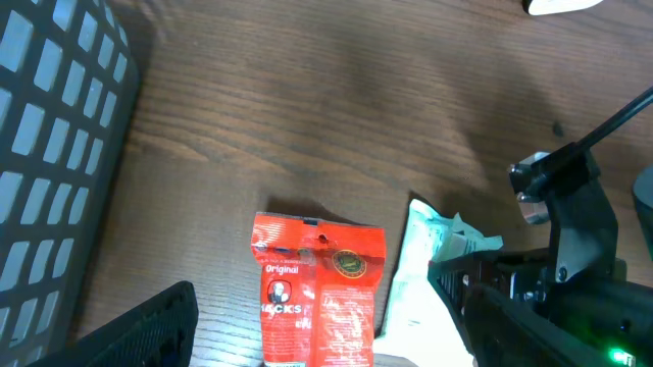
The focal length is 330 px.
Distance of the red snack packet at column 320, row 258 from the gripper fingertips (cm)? Approximately 16.8 cm.
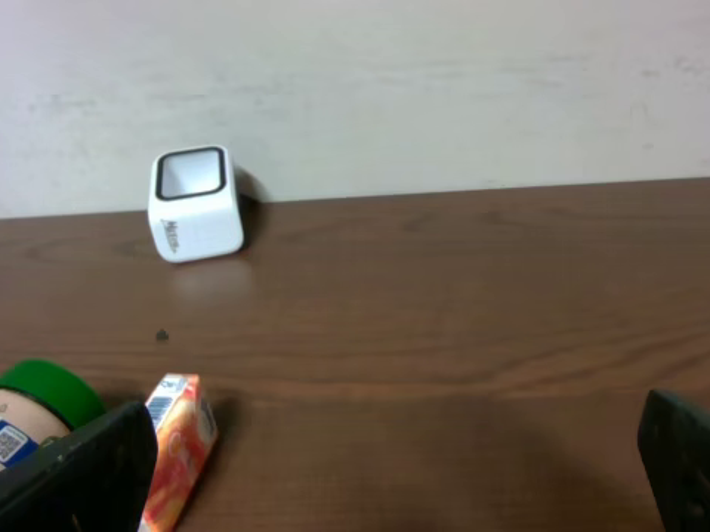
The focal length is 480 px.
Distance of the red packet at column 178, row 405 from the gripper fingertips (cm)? Approximately 20.1 cm.
